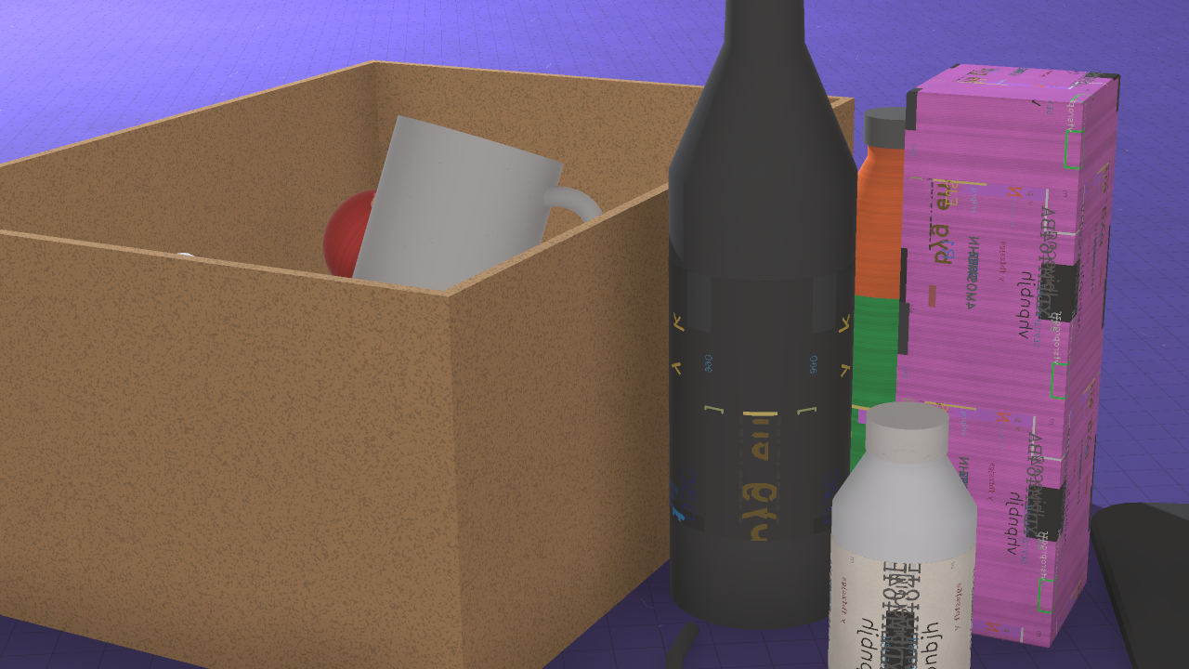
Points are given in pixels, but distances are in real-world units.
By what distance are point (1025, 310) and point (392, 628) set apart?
0.885 feet

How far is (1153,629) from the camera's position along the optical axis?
77.8 centimetres

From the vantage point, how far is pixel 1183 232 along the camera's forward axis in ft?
4.601

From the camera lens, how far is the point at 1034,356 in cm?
75.3

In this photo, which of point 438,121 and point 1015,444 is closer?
point 1015,444

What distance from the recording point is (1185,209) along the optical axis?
1.467 meters

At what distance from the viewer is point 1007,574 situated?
783 mm

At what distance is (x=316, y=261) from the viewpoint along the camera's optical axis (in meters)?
1.111

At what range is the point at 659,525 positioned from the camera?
86.0 cm

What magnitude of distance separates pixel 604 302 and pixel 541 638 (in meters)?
0.136

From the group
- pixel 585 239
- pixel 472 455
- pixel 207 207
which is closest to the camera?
pixel 472 455

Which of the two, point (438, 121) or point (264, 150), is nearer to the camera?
point (264, 150)

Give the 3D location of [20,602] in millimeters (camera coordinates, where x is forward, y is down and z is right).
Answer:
(821, 113, -242)

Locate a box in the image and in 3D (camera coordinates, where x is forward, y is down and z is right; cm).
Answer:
(1012, 316), at (75.2, -0.7, 16.1)

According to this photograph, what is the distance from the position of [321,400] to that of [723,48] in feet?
0.690

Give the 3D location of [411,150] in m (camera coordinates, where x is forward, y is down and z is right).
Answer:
(0.907, -0.086, -0.085)

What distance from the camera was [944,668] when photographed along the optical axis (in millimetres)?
716

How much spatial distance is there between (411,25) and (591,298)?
1687 mm
